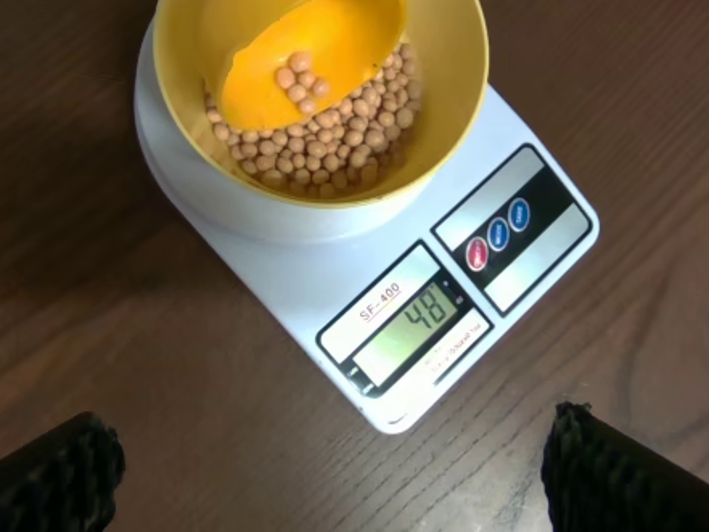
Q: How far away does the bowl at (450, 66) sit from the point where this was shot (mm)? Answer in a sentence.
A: The z-distance from the camera to the bowl at (450, 66) is 208 mm.
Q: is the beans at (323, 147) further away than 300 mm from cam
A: no
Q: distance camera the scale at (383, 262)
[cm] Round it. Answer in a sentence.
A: The scale at (383, 262) lies at roughly 24 cm from the camera.
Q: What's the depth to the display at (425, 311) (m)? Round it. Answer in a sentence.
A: Looking through the camera, the display at (425, 311) is about 0.24 m away.
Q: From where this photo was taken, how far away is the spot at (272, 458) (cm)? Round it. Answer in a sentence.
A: The camera sees the spot at (272, 458) at a depth of 25 cm.
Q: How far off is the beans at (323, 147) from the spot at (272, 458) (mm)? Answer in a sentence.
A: The 3D distance between the spot at (272, 458) and the beans at (323, 147) comes to 146 mm.
